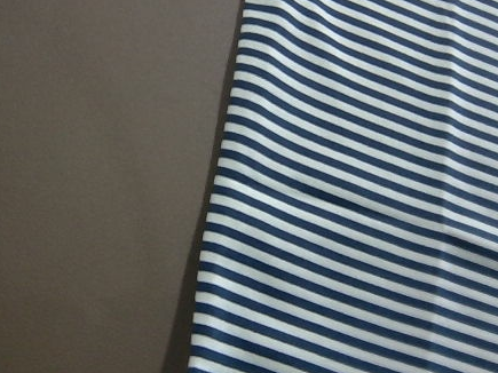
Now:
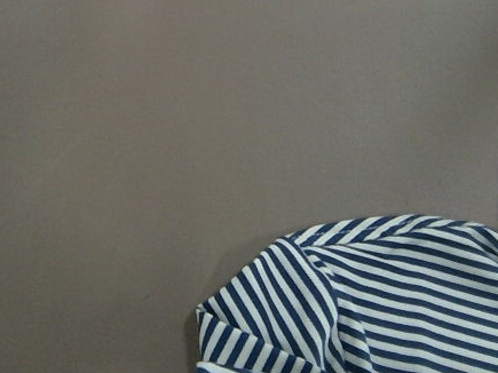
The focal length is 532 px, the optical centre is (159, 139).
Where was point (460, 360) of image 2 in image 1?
out of view
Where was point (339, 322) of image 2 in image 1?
out of view
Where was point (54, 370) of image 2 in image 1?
out of view
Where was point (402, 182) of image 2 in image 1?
out of view
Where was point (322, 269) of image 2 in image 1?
out of view
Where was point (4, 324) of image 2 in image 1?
out of view
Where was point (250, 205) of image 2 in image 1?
out of view
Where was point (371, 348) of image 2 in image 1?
out of view
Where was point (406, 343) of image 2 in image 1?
out of view
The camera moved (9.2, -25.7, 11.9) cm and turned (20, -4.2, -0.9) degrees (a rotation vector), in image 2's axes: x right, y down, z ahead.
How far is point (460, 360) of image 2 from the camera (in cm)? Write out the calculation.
Match in image 1: out of view, so can't triangulate
Depth ≈ 21.5 cm
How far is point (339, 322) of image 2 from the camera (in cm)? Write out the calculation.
Match in image 1: out of view, so can't triangulate
Depth ≈ 21.5 cm
